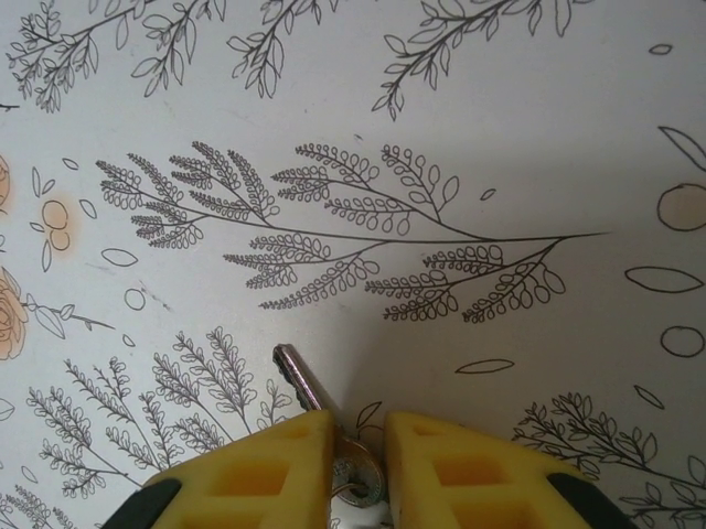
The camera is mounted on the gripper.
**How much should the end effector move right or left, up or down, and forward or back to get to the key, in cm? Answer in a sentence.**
Relative to the gripper's fingertips, the key is positioned 0.1 cm to the left, 1.2 cm down and 0.3 cm back.

